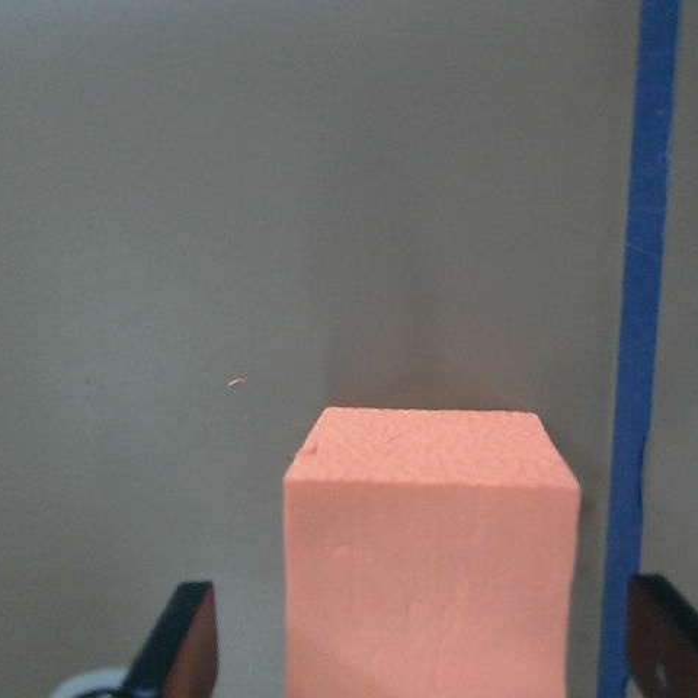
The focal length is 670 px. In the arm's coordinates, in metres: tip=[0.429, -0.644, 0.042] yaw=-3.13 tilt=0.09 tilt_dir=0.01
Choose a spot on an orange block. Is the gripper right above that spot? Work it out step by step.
Orange block: pixel (432, 519)
Spot straight below the gripper: (417, 597)
Gap right in the image ≈ 0.003 m
Gap up in the image ≈ 0.027 m
Image right, in the arm's axes = (cos(yaw), sin(yaw)) = (cos(-3.13), sin(-3.13)) = (-1.000, -0.012)
Image up, in the arm's axes = (-sin(yaw), cos(yaw)) = (0.012, -1.000)
Move = gap right * image right + gap up * image up = 0.003 * (-1.000, -0.012) + 0.027 * (0.012, -1.000) = (-0.003, -0.027) m
Target = tip + move = (0.429, -0.644) + (-0.003, -0.027) = (0.426, -0.671) m
Length of the move = sqrt((-0.003)^2 + (-0.027)^2) = 0.027 m
Lined up (within 0.02 m)? 0.027 >= 0.02, so no
